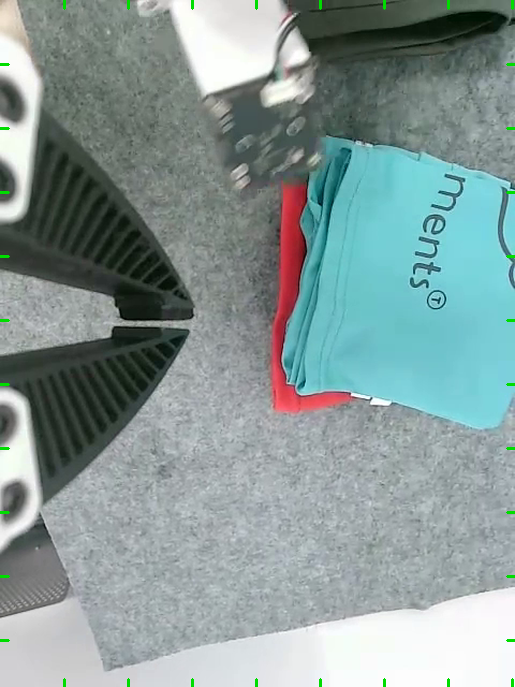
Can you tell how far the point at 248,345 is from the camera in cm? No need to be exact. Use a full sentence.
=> The point at 248,345 sits 33cm from the camera.
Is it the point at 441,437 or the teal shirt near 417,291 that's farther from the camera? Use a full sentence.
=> Of the point at 441,437 and the teal shirt near 417,291, the one farther from the camera is the point at 441,437.
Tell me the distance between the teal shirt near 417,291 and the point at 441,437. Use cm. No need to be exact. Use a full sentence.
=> distance from the teal shirt near 417,291 to the point at 441,437 is roughly 14cm
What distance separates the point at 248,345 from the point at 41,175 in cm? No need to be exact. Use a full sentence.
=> The vector from the point at 248,345 to the point at 41,175 has a length of 26cm.
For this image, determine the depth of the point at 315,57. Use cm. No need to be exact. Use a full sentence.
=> Seen from the camera, the point at 315,57 lies at a depth of 27cm.
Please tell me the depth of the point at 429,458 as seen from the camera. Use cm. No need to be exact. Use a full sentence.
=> The distance from the camera to the point at 429,458 is 38cm.
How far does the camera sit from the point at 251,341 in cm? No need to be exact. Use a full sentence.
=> From the lens, the point at 251,341 is about 33cm away.
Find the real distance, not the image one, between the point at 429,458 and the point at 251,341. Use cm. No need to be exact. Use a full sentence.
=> Going straight from the point at 429,458 to the point at 251,341 covers 17cm.
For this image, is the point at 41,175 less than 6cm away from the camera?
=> no
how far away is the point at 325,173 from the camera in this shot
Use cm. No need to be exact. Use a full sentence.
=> Looking through the camera, the point at 325,173 is about 26cm away.
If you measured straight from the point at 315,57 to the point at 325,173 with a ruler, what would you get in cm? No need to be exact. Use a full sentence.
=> The segment joining the point at 315,57 and the point at 325,173 has a length of 7cm.
